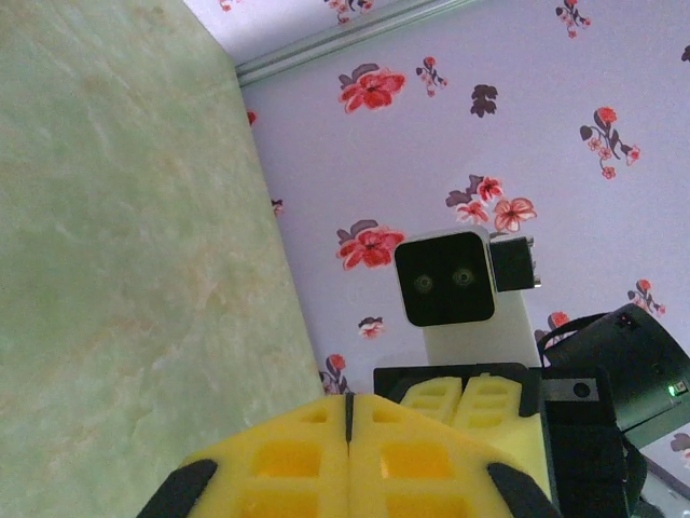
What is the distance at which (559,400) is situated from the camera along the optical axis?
0.579 feet

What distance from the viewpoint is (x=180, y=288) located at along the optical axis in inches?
14.08

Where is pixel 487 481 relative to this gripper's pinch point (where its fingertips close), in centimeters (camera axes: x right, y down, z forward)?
(1.9, 0.1, -3.8)

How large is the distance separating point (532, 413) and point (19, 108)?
1.004ft

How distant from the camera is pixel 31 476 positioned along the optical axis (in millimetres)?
190

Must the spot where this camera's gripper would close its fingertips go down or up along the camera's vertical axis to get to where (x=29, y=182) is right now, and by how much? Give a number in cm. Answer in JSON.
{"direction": "up", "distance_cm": 7.3}

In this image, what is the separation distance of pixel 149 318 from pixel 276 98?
57.1 cm

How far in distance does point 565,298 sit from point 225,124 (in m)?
0.589

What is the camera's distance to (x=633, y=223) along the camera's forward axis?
2.200 feet

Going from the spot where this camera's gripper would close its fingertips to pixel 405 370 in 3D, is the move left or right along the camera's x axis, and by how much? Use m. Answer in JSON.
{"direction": "right", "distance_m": 0.027}

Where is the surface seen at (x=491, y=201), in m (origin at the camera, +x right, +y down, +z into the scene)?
(0.244, -0.096, 0.705)

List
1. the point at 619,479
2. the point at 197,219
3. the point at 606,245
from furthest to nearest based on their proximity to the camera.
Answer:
the point at 606,245 > the point at 197,219 > the point at 619,479

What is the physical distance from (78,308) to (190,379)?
11.5 cm

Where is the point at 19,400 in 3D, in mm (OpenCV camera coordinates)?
(-151, 66, 195)

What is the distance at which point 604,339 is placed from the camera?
232 mm

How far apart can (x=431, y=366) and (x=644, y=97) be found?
0.722 metres

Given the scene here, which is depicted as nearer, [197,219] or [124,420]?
[124,420]

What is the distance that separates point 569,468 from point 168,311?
0.932ft

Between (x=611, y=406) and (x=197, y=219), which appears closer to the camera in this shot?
(x=611, y=406)

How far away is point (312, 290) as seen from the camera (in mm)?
742

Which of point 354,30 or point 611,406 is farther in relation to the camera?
point 354,30

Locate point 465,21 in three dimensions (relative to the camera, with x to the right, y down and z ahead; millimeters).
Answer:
(205, -406, 718)

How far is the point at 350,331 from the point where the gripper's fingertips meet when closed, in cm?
64.1

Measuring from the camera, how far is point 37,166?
9.68 inches

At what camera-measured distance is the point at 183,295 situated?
14.19 inches

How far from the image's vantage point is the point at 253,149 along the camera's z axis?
695 mm

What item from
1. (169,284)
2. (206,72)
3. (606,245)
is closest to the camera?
(169,284)
